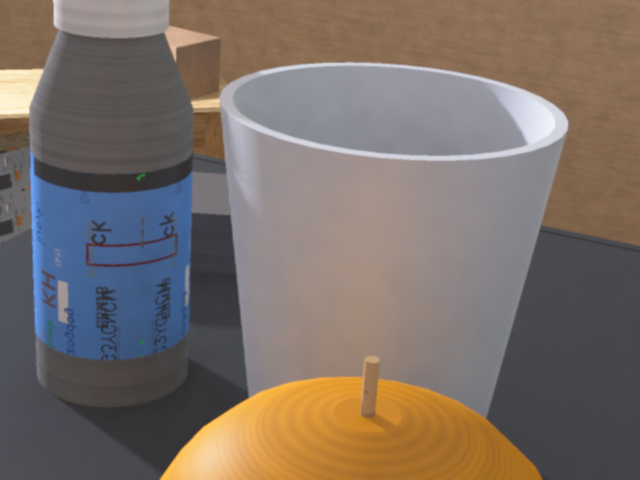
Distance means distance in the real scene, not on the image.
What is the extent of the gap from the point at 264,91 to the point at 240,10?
4139 mm

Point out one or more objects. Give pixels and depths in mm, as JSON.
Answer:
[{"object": "cup", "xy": [384, 221], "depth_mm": 253}]

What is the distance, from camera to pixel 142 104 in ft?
1.02

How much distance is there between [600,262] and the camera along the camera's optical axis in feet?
1.51

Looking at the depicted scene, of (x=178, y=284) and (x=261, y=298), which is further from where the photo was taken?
(x=178, y=284)

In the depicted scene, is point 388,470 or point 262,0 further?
point 262,0

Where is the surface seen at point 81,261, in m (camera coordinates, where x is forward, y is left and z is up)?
(0.321, 0.064, -0.006)

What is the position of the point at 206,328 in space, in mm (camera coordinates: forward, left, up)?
(387, 37, -29)

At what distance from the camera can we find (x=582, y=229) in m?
4.03

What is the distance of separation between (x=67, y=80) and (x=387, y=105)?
8.4 centimetres

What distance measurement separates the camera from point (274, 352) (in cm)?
28.2

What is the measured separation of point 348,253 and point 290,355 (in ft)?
0.11

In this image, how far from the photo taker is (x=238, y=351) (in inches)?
14.70

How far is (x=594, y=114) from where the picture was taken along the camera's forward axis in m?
3.89

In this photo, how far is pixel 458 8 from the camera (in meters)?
3.98

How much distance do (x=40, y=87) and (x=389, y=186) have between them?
0.377 feet

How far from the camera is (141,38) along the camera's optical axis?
1.018 feet

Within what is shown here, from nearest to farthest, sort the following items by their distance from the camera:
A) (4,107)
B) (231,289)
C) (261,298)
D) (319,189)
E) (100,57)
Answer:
(319,189) < (261,298) < (100,57) < (231,289) < (4,107)
